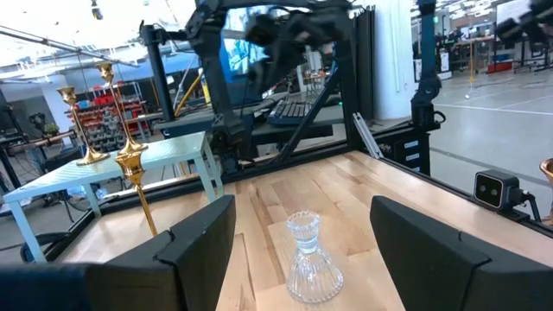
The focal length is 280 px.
Estimate the camera's range to the surface at (223, 200). A rough figure will do.
approx. 0.10 metres
The surface at (16, 176) farther than the surface at (237, 110) by? A rough figure will do.
approx. 2.05 metres
The surface at (23, 69) and the surface at (427, 226): which is further from the camera?
the surface at (23, 69)
What depth would a depth sensor at the camera report for the surface at (183, 206)? A rough figure will do.
approx. 0.64 metres
Work out how far the surface at (21, 101) is from the camera's viewpoint. A rough figure will do.
approx. 3.31 metres
Straight-line distance, the surface at (21, 101) to the surface at (223, 200)? A rough figure will do.
approx. 4.48 metres
